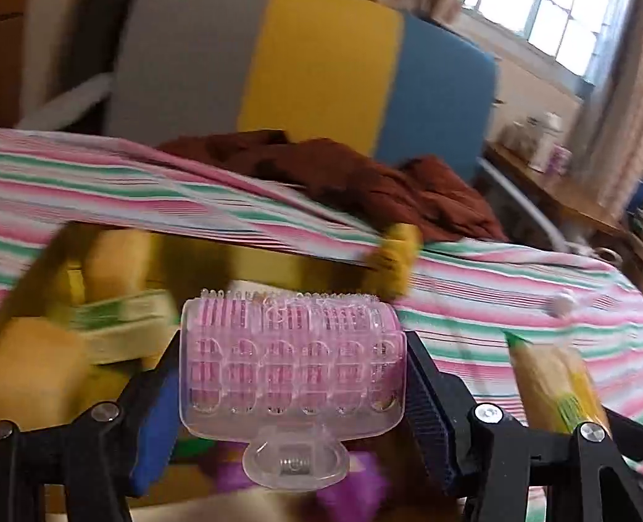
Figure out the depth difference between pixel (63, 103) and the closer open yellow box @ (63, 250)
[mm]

359 mm

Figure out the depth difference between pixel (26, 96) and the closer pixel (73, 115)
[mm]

352 mm

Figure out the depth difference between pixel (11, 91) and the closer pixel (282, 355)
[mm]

779 mm

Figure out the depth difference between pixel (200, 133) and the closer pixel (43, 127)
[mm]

402 mm

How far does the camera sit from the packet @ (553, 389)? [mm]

150 mm

